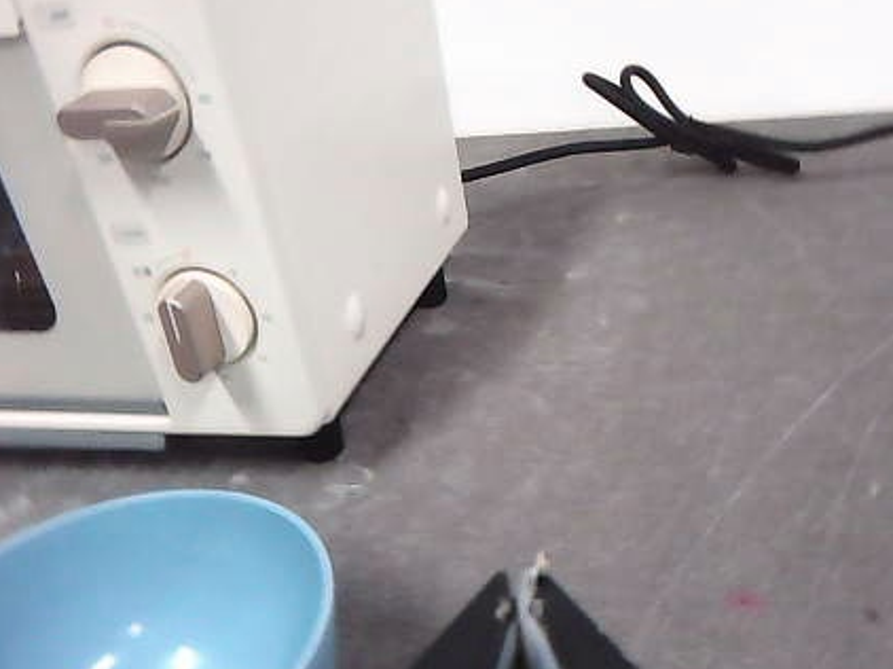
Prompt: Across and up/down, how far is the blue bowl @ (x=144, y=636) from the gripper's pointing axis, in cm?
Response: It's 11.6 centimetres to the left and 10.0 centimetres down.

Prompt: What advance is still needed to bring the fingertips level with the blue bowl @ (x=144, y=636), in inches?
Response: The blue bowl @ (x=144, y=636): 5.4 inches.

